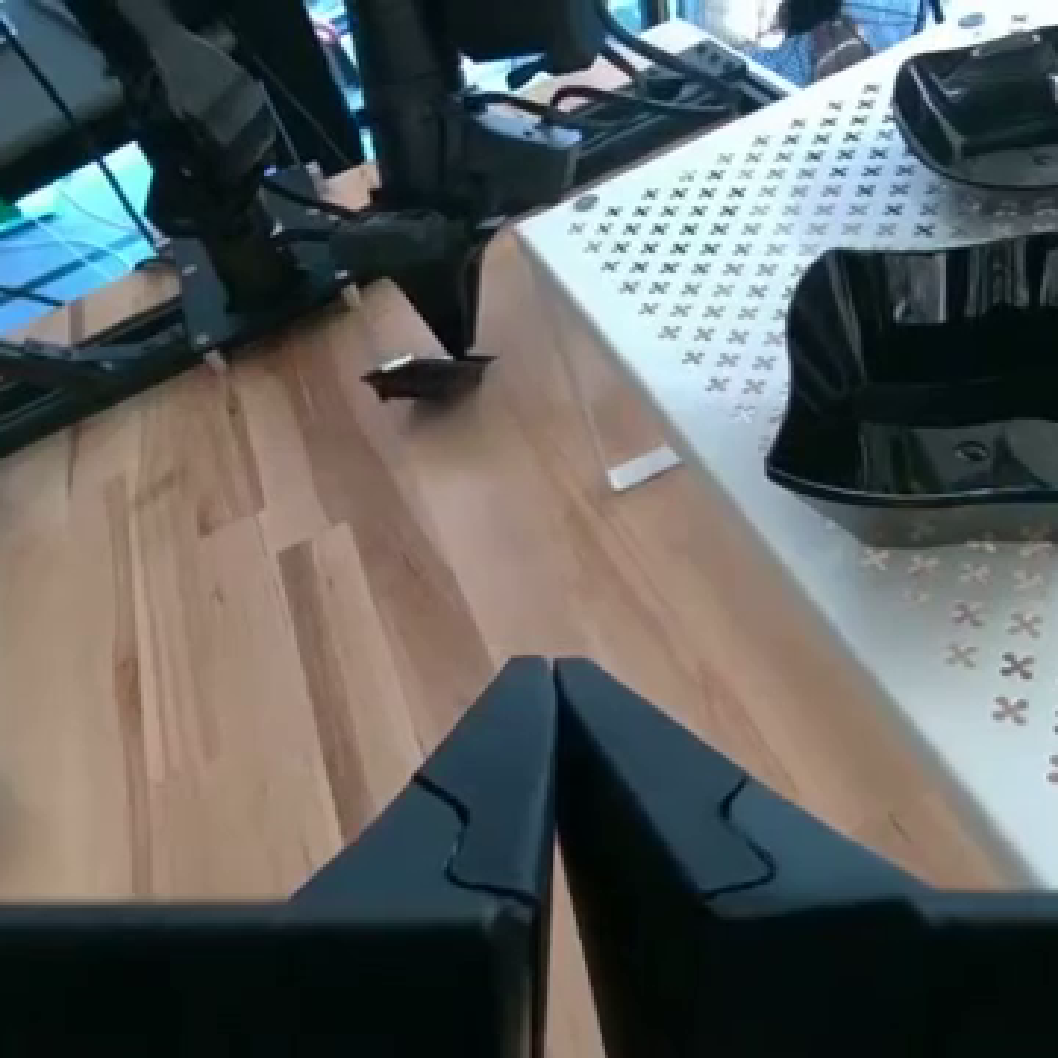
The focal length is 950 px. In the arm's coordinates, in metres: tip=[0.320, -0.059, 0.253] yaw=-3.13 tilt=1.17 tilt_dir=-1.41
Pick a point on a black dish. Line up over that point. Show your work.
Black dish: at (1012, 412)
Going straight down, the gripper lands: below the picture
Gap right in the picture ~ 0.101 m
Gap up in the picture ~ 0.131 m
Picture right, in the arm's axes = (cos(yaw), sin(yaw)) = (cos(-3.13), sin(-3.13)) = (-1.000, -0.012)
Picture up, in the arm's axes = (-sin(yaw), cos(yaw)) = (0.012, -1.000)
Move = gap right * picture right + gap up * picture up = 0.101 * (-1.000, -0.012) + 0.131 * (0.012, -1.000) = (-0.099, -0.132) m
Target = tip + move = (0.320, -0.059) + (-0.099, -0.132) = (0.221, -0.191) m
Length of the move = sqrt((-0.099)**2 + (-0.132)**2) = 0.165 m
Lined up already (within 0.02 m)? 0.165 >= 0.02, so no
